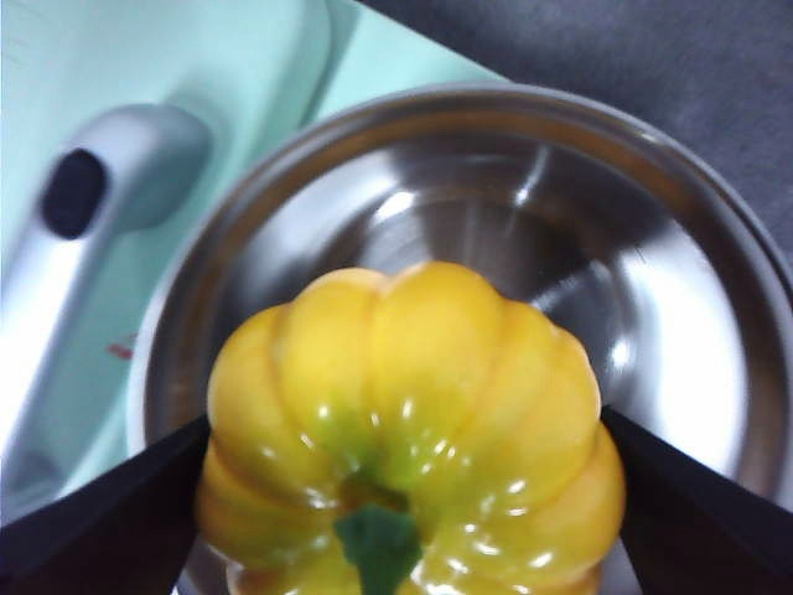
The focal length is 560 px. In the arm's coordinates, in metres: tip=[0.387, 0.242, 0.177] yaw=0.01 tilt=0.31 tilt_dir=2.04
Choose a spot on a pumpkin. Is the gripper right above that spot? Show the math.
Pumpkin: pixel (409, 409)
Going straight down, the gripper lands at: (411, 430)
Offset right in the picture ≈ 0.004 m
Offset up in the picture ≈ 0.016 m
Picture right, in the arm's axes = (cos(yaw), sin(yaw)) = (cos(0.01), sin(0.01)) = (1.000, 0.010)
Picture up, in the arm's axes = (-sin(yaw), cos(yaw)) = (-0.010, 1.000)
Move = offset right * picture right + offset up * picture up = 0.004 * (1.000, 0.010) + 0.016 * (-0.010, 1.000) = (0.004, 0.016) m
New position = tip + move = (0.387, 0.242) + (0.004, 0.016) = (0.391, 0.258) m
Distance to move = sqrt(0.004^2 + 0.016^2) = 0.016 m
Lined up (within 0.02 m)? 0.016 < 0.02, so yes
